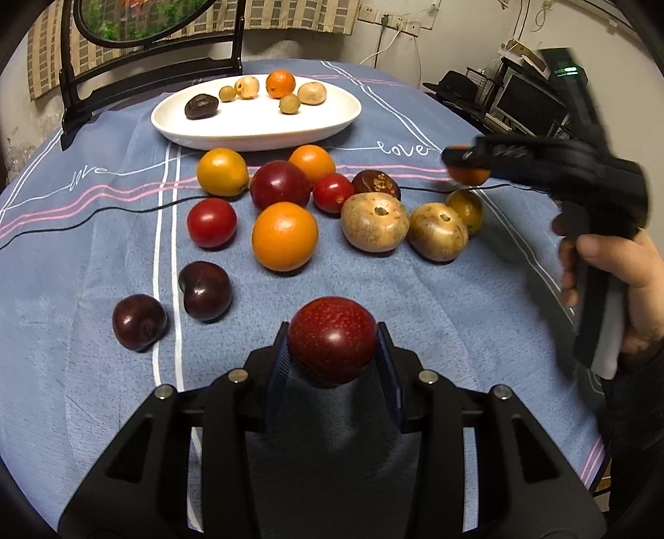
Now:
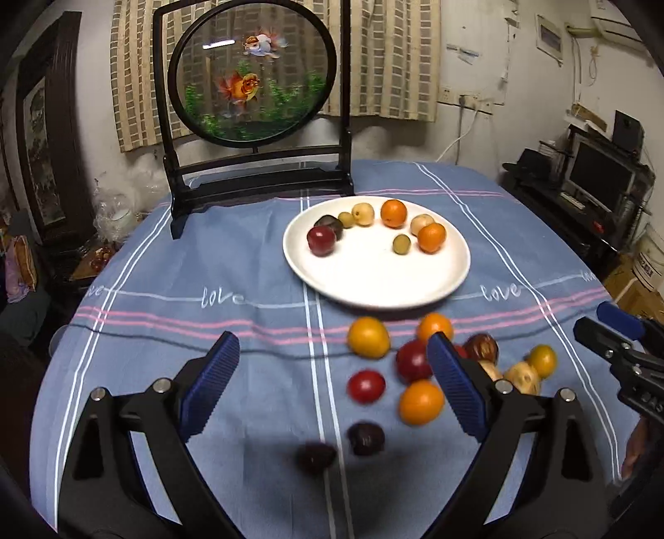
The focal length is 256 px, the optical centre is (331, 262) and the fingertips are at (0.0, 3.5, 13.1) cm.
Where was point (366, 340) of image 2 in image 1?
[215, 169]
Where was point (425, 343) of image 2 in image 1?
[290, 166]
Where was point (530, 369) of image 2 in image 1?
[449, 211]
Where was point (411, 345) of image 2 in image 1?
[269, 167]
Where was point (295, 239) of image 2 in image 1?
[167, 109]
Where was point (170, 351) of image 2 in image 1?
[34, 238]
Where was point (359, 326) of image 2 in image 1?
[209, 157]
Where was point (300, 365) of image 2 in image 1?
[146, 216]
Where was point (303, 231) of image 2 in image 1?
[179, 104]
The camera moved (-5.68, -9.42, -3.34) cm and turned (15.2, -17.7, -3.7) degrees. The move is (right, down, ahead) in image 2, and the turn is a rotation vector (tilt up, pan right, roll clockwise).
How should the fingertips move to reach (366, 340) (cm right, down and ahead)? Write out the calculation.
Match in image 1: (215, 169)
Lens distortion: too large to triangulate
Depth by eye ≈ 22.1 cm
Right of the camera ≈ 3.2 cm
Down from the camera ≈ 7.0 cm
From the fingertips = (right, down, depth) - fingertips = (3.2, 7.0, 22.1) - (0.0, 3.5, 13.1) = (3.2, 3.5, 9.0) cm
If I closed now, would that point be between the fingertips? no
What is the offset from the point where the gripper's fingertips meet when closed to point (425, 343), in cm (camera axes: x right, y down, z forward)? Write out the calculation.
Match in image 1: (290, 166)
Lens distortion: too large to triangulate
Depth by eye ≈ 20.9 cm
Right of the camera ≈ 8.4 cm
Down from the camera ≈ 7.2 cm
From the fingertips = (right, down, depth) - fingertips = (8.4, 7.2, 20.9) - (0.0, 3.5, 13.1) = (8.4, 3.7, 7.8) cm
If I closed now, would that point be between the fingertips? no
